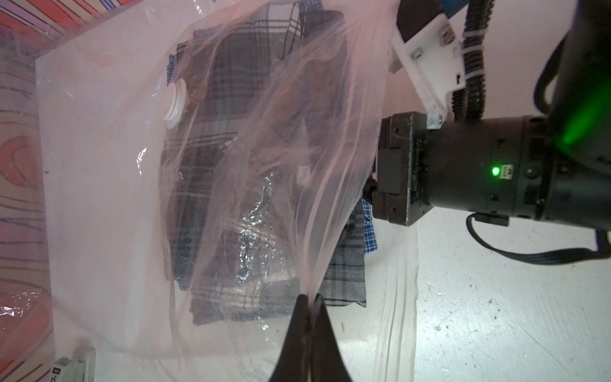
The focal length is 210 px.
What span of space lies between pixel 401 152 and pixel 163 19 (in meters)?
0.400

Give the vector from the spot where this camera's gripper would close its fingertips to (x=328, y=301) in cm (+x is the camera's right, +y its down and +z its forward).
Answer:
(2.2, 4.9, 10.2)

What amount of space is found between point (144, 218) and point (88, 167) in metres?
0.134

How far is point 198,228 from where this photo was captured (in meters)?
0.224

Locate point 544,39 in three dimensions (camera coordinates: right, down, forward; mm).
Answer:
(238, -137, 211)

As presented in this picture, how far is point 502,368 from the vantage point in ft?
0.649

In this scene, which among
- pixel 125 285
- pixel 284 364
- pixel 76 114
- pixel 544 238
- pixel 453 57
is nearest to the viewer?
pixel 284 364

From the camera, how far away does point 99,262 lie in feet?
1.019

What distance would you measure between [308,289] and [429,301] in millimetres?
186

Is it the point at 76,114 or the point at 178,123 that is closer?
the point at 178,123

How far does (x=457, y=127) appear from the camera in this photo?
12.2 cm

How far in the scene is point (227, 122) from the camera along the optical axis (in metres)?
0.225

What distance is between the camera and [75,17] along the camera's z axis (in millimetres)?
380

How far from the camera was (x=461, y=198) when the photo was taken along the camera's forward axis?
0.122 metres

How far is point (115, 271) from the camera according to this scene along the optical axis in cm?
30.3

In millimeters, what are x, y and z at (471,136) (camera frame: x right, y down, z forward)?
(91, -26, 117)

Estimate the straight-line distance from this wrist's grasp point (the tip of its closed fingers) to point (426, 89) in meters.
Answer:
0.132

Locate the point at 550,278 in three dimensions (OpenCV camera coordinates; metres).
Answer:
(0.226, 0.079, 0.196)

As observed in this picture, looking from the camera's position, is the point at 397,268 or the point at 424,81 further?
the point at 397,268

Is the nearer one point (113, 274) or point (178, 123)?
point (178, 123)

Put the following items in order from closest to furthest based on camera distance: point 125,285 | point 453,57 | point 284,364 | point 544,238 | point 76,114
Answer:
point 284,364, point 453,57, point 544,238, point 125,285, point 76,114

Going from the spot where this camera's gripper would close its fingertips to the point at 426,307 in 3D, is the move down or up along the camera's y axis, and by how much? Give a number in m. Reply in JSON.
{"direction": "down", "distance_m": 0.063}

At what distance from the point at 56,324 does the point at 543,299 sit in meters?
0.611

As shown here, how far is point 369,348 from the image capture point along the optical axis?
0.734 ft

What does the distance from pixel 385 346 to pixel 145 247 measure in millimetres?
322

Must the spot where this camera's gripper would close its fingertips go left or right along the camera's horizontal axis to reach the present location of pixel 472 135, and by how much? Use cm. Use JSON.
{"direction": "right", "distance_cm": 9.1}

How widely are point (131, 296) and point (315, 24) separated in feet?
1.297
